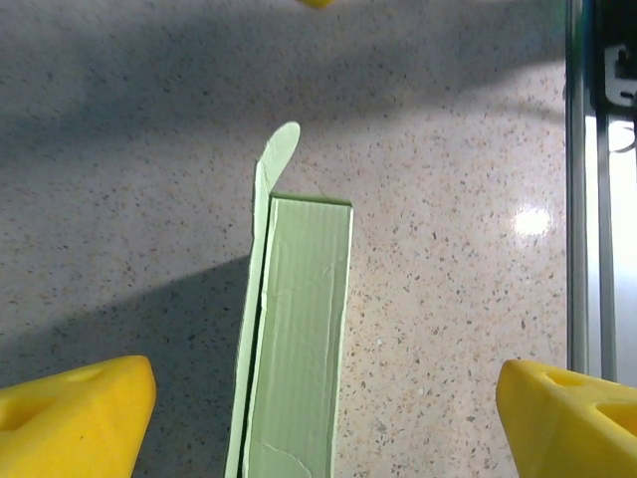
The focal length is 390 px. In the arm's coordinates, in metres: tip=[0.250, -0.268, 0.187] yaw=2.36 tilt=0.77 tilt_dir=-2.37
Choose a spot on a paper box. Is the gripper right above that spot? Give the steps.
Paper box: pixel (291, 343)
Where the gripper would land: (321, 370)
Offset right in the picture: about -0.013 m
Offset up in the picture: about 0.011 m
Picture right, in the arm's axes = (cos(yaw), sin(yaw)) = (cos(2.36), sin(2.36)) = (-0.710, 0.704)
Picture up, in the arm's axes = (-sin(yaw), cos(yaw)) = (-0.704, -0.710)
Move = offset right * picture right + offset up * picture up = -0.013 * (-0.710, 0.704) + 0.011 * (-0.704, -0.710) = (0.001, -0.017) m
Target = tip + move = (0.250, -0.268) + (0.001, -0.017) = (0.251, -0.285) m
Distance to move = sqrt(0.001^2 + (-0.017)^2) = 0.017 m
Lined up (within 0.02 m)? 0.017 < 0.02, so yes
